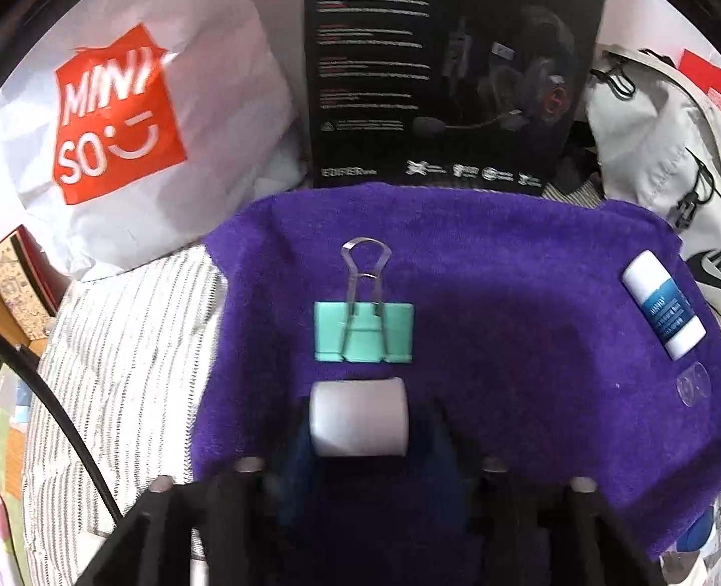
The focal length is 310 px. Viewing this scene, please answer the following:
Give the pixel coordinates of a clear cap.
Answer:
(694, 390)

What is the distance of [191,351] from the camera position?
5.72 inches

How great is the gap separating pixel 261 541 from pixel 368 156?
0.228 metres

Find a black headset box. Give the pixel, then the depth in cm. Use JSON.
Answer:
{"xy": [446, 80], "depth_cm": 16.6}

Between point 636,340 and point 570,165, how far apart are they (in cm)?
20.7

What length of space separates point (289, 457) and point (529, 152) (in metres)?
0.265

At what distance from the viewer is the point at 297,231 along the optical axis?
16.1cm

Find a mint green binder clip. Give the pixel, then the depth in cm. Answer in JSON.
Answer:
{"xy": [364, 331], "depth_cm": 13.1}

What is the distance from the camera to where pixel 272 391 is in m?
0.115

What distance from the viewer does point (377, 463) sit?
108mm

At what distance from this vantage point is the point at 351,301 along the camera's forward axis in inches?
5.08

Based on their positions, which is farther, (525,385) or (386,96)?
(386,96)

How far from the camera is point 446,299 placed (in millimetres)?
159

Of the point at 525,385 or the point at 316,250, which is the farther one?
the point at 316,250

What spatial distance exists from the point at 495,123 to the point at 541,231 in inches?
3.55

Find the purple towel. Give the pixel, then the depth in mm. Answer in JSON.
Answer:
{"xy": [517, 301], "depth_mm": 159}

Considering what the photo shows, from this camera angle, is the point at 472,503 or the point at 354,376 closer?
the point at 472,503

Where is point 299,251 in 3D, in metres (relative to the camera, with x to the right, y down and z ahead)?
(-0.032, -0.022, 0.161)

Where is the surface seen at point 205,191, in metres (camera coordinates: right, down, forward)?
(-0.091, -0.062, 0.158)

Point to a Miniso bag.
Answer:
[125,130]

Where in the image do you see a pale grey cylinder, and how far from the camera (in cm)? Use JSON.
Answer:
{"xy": [358, 417], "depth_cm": 9.4}

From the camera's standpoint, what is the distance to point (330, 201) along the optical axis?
0.163m

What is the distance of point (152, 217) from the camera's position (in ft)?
0.486
